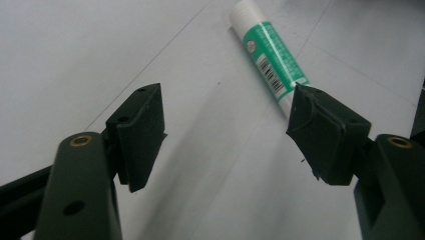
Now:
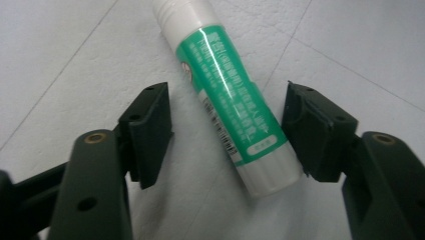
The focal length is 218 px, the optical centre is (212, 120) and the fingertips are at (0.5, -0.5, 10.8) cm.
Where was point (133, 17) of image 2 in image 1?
[211, 20]
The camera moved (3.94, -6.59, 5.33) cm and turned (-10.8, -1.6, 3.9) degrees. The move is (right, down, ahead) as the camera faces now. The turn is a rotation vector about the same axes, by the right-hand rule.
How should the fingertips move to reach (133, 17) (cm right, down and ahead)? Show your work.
In image 1: (211, 20)
Lens distortion: small
Without the rotation = (211, 20) rotated by (10.8, 1.6, -3.9) degrees = (208, -35)
Parallax in x = 208 - 133 = 75 px
Pixels from centre = 208 - 212 = -4 px
Depth = (focal length * move right - pixels from centre * move ahead) / parallax = (218 * 3.94 - (-4) * 5.33) / 75 = (858.92 - (-21.32)) / 75 = 880.24 / 75 = 11.7 cm
Right of the camera = (x - centre x) * depth / focal length = (133 - 212) * 11.7 / 218 = -4.2 cm
Down from the camera = (y - centre y) * depth / focal length = (17 - 120) * 11.7 / 218 = -5.5 cm
From the fingertips = (right, down, depth) - fingertips = (-4.2, -5.5, 11.7) - (0.5, -0.5, 10.8) = (-4.7, -5.0, 0.9) cm
Between the fingers? no
